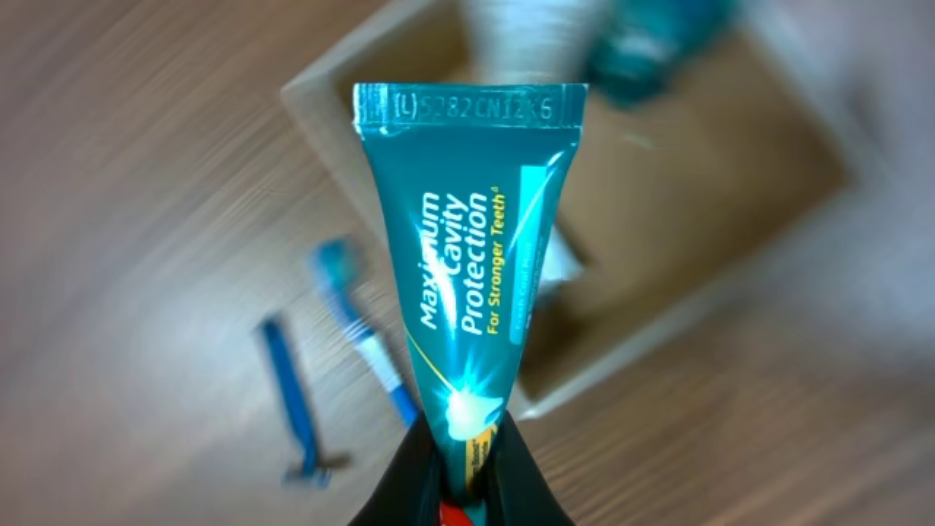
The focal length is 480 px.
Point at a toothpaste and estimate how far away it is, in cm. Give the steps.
Pixel: (469, 145)
Opposite edges: (470, 86), (470, 496)
Apparent size = 496 - 86 = 410 px
True size ~ 6.4 cm
Distance = focal length * true size / apparent size = 480 * 6.4 / 410 = 7.5 cm
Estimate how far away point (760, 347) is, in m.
0.30
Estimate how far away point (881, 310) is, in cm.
29.3
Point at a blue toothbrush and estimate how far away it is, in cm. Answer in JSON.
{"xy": [336, 271], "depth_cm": 31.9}
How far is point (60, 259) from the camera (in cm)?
33.5
